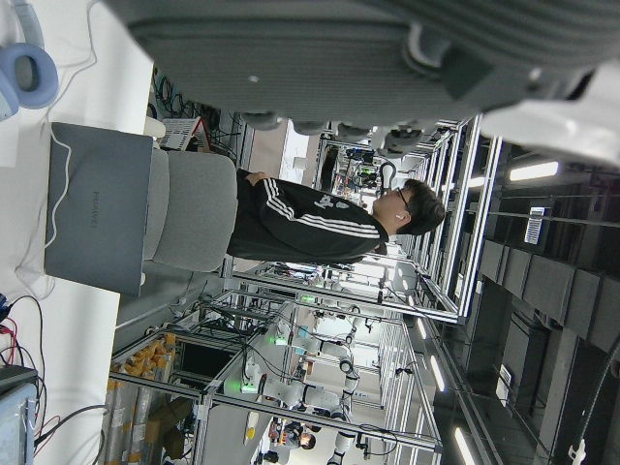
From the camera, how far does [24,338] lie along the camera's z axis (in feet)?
2.911

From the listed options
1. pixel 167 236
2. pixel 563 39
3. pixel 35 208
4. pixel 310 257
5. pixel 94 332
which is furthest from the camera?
pixel 310 257

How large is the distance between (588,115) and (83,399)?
1.185 m

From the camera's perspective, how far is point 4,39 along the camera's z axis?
73.7cm

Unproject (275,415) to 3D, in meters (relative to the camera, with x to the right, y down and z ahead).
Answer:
(-0.177, 0.910, 2.208)

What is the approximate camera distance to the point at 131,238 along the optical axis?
87.2cm

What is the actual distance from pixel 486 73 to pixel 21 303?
39.33 inches

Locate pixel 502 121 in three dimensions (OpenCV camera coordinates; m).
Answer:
(0.047, -0.027, 0.110)

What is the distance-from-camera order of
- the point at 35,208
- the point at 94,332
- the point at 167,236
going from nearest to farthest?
the point at 35,208, the point at 94,332, the point at 167,236

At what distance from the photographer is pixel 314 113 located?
120 mm

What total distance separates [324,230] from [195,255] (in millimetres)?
471

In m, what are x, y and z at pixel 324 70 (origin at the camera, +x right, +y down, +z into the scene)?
(0.003, -0.036, 0.101)

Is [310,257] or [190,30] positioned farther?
[310,257]

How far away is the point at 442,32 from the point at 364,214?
63.11 inches

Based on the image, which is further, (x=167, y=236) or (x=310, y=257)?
(x=310, y=257)

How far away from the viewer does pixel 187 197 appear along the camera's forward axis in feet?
4.063

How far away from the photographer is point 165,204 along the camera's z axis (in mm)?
1240

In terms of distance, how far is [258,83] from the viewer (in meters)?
0.109

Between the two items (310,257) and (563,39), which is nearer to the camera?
(563,39)

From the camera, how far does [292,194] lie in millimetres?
1607

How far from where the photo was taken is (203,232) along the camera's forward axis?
1.238 m

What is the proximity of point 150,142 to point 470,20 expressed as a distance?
0.860 m

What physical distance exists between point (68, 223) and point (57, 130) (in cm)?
18.2
